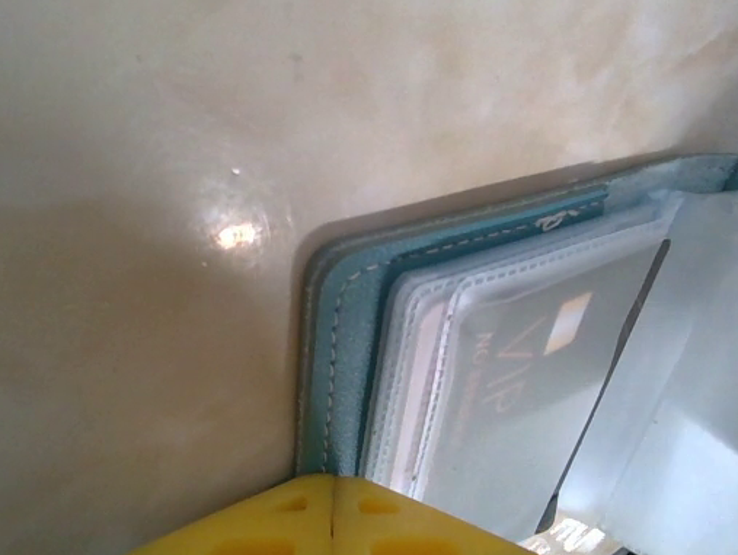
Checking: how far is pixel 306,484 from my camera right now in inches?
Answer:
3
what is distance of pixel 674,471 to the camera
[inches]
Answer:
5
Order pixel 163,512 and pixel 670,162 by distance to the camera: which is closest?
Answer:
pixel 163,512
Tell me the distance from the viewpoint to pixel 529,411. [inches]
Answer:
4
